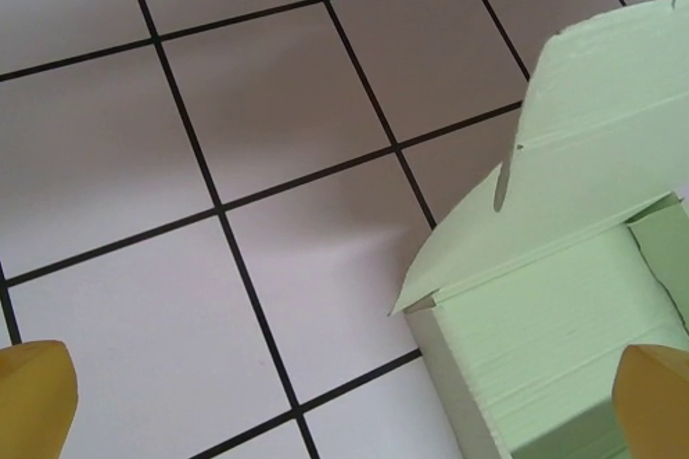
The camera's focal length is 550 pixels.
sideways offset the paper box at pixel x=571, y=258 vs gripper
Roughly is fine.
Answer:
0.13 m right
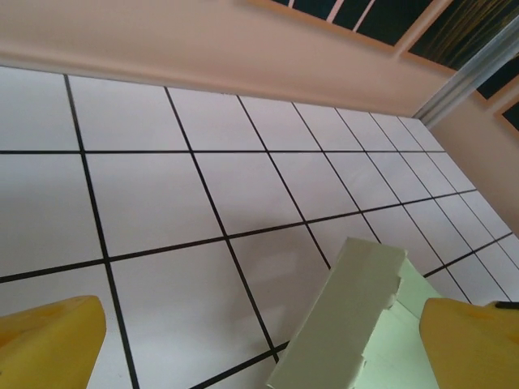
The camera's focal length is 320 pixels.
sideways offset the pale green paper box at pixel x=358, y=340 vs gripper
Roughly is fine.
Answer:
0.05 m right
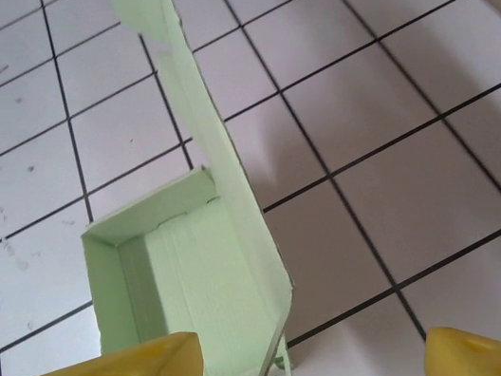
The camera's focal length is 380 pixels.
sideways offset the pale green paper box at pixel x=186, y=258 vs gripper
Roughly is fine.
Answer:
0.09 m left
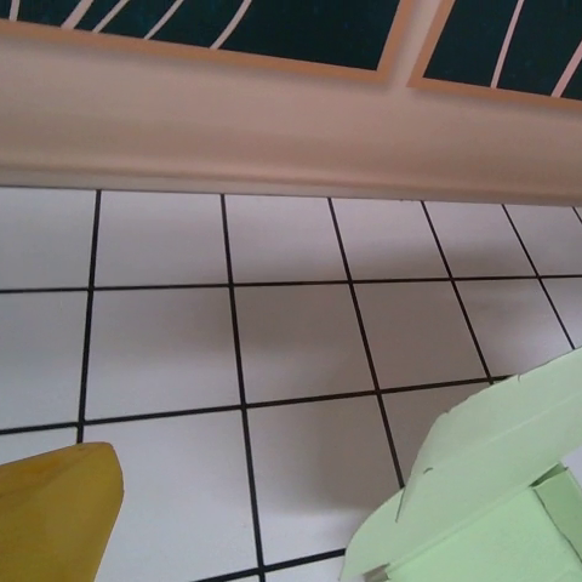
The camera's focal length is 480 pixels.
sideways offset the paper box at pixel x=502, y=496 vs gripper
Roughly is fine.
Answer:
0.10 m right
